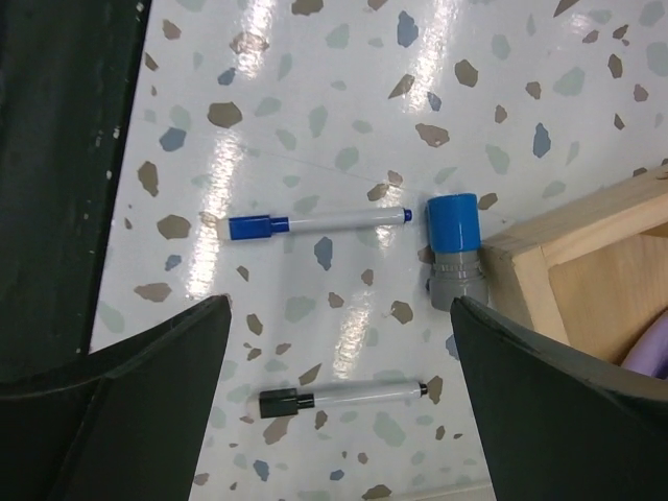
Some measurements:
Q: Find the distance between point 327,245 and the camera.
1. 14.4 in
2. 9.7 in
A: 2. 9.7 in
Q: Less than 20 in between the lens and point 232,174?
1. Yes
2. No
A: 1. Yes
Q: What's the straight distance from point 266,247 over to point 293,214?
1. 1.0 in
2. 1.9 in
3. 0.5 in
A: 1. 1.0 in
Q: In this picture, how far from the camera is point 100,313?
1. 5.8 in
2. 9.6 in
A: 2. 9.6 in
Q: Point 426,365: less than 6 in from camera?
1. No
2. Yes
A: 1. No
